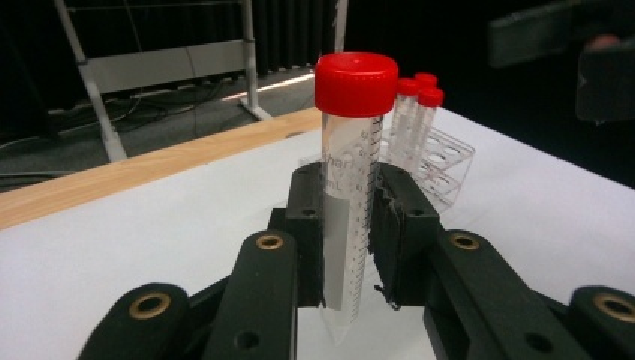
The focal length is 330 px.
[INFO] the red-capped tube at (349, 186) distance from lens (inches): 3
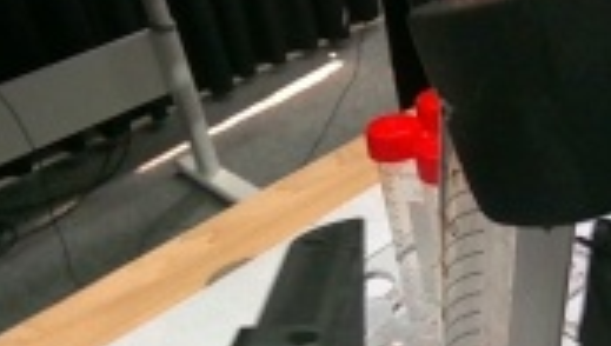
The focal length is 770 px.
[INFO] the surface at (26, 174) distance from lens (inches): 87
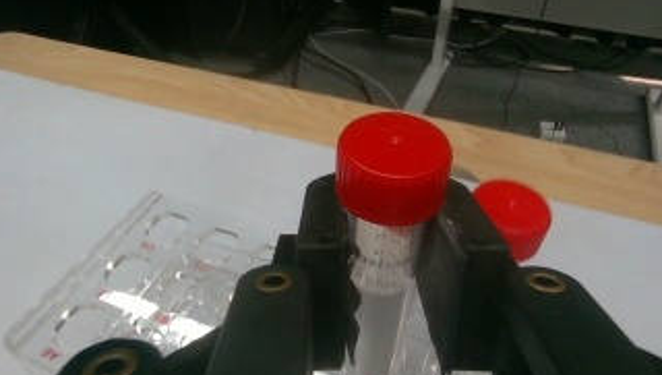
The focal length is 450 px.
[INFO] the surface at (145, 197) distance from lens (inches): 8
